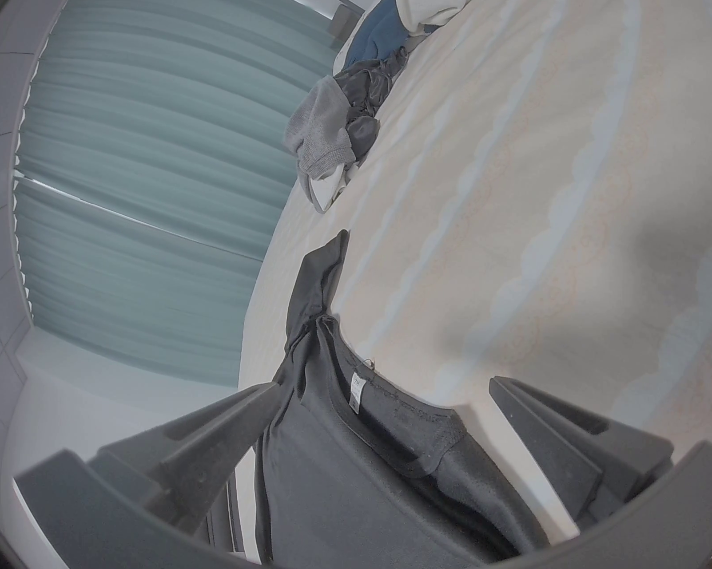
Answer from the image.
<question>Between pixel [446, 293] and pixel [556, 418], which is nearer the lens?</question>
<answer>Closer: pixel [556, 418]</answer>
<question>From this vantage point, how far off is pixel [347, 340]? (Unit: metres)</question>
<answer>I'd estimate 0.235 m.</answer>
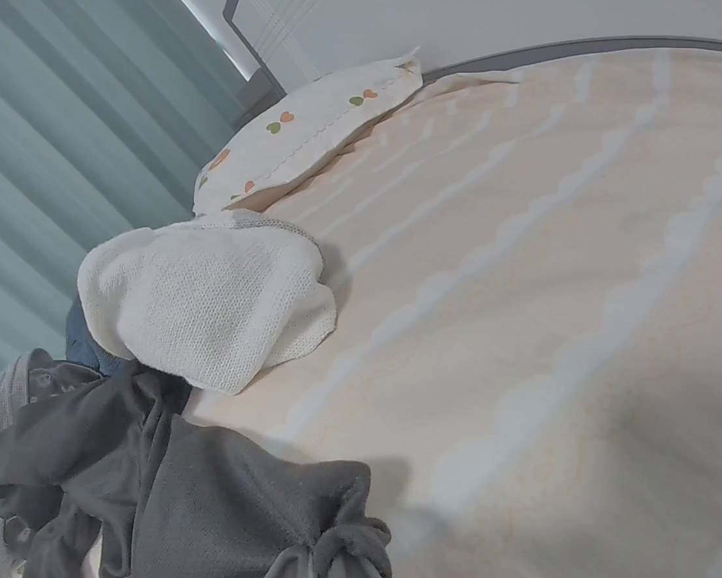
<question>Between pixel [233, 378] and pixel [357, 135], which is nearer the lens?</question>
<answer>Closer: pixel [233, 378]</answer>
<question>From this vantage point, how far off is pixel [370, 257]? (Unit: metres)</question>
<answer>I'd estimate 0.221 m.</answer>
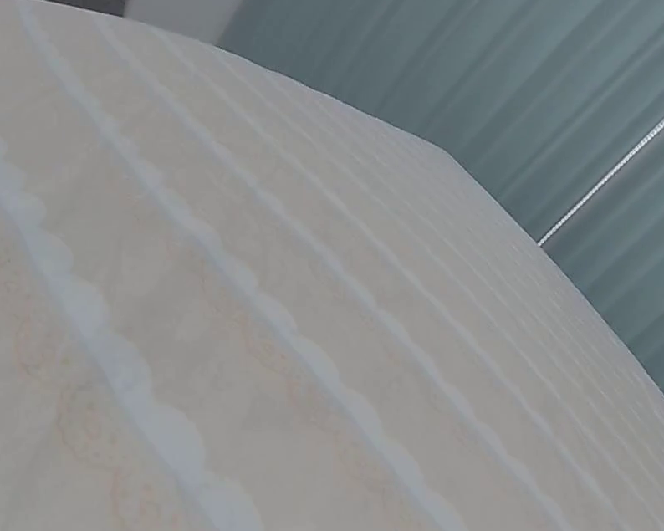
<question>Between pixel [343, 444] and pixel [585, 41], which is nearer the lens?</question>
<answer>Closer: pixel [343, 444]</answer>
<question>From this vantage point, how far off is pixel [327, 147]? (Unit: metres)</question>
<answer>I'd estimate 0.475 m.</answer>
